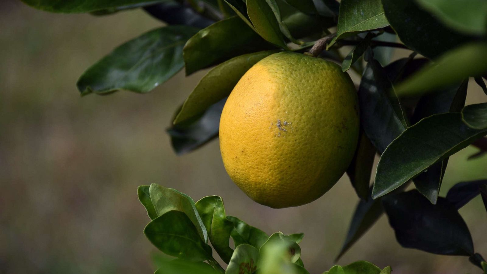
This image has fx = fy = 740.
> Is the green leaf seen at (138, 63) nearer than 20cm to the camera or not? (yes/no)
no
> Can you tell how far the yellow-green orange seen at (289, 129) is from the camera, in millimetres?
350mm
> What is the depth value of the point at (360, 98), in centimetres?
38cm
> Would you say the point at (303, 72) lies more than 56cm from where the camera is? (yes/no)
no
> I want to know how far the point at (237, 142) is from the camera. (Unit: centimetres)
37cm
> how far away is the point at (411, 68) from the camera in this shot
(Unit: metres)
0.40m
